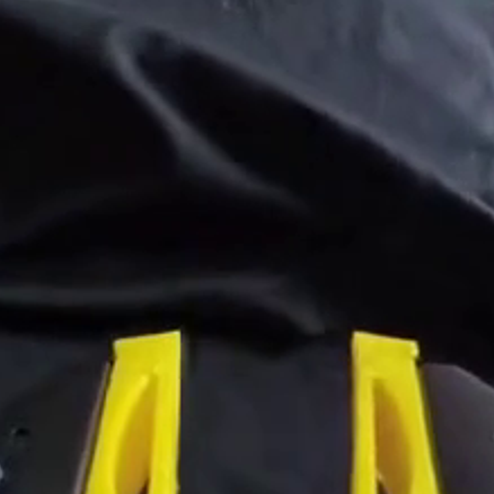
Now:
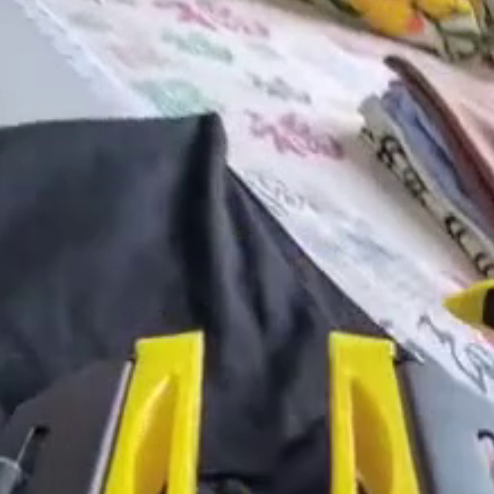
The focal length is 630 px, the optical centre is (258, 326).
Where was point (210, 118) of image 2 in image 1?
out of view
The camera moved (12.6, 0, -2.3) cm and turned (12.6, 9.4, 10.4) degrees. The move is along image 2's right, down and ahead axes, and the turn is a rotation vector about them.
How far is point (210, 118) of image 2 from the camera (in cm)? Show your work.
Same point in image 1: out of view, so can't triangulate
Estimated depth ≈ 55.4 cm
